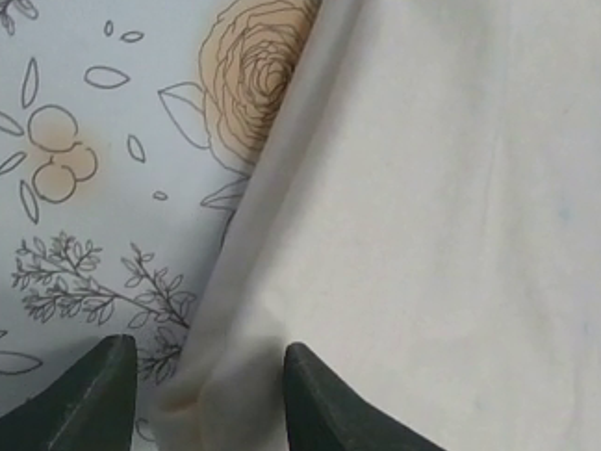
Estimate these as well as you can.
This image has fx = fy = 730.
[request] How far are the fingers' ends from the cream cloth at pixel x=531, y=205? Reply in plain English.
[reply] Around 0.106 metres, I'd say.
